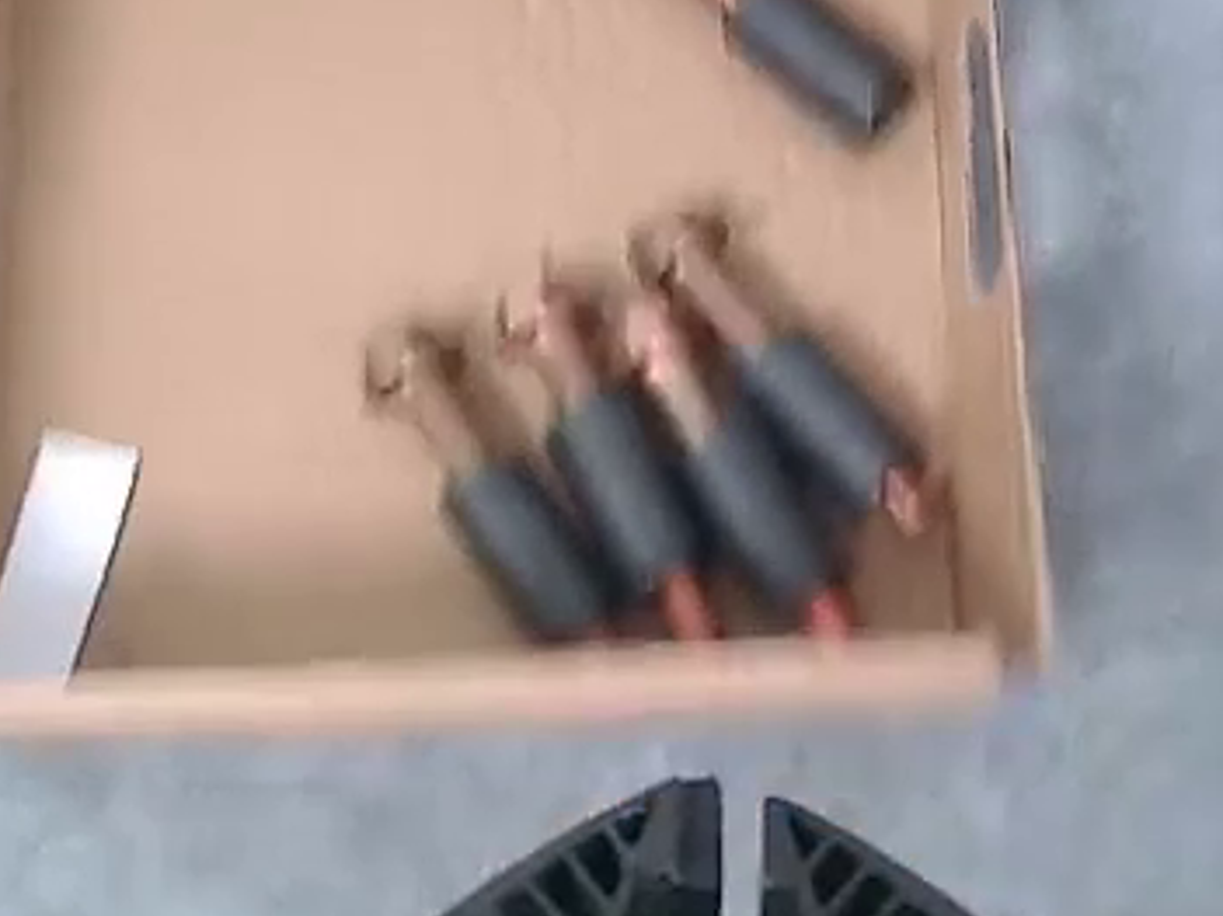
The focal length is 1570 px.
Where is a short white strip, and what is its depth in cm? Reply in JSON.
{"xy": [50, 559], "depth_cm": 28.3}
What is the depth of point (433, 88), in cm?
29.7
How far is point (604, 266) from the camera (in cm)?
29.2
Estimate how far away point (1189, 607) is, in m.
0.283
